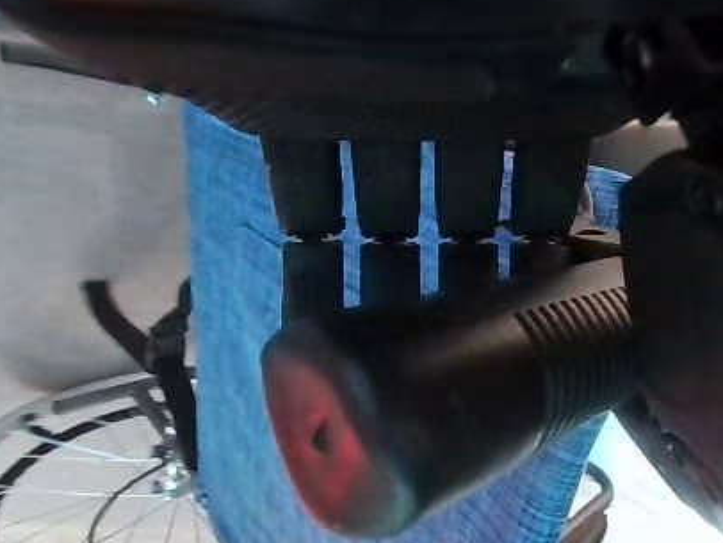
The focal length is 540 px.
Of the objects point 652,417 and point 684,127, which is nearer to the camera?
point 684,127

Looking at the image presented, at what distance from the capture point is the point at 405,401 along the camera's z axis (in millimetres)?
86

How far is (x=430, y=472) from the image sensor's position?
8.5 centimetres

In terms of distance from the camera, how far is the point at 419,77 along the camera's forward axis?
0.063m

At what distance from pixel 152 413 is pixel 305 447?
0.709 m

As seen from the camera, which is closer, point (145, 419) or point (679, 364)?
point (679, 364)

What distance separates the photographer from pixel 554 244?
0.408 feet

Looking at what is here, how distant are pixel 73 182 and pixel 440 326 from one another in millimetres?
775

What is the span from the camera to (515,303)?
0.094 meters

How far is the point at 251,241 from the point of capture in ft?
1.213

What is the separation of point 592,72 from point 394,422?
0.058 m

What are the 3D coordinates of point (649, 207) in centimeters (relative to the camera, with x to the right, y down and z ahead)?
(4.1, -0.9, 7.3)

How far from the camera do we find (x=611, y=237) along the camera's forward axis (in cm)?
12.2

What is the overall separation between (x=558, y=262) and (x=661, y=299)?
0.138ft

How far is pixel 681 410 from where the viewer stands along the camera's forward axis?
0.258 ft

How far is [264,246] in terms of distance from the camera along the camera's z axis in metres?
0.354

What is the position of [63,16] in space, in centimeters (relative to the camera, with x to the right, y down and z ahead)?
(-2.9, -2.5, 6.0)

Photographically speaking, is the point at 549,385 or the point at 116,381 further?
the point at 116,381

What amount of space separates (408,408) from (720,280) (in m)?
0.049

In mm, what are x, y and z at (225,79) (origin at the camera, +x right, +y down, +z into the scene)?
(-15, -21, 65)

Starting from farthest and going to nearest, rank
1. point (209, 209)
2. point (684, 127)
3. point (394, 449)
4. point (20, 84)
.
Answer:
point (20, 84), point (209, 209), point (394, 449), point (684, 127)

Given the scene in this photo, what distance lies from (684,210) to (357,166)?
2.83 inches

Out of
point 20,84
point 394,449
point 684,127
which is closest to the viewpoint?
point 684,127
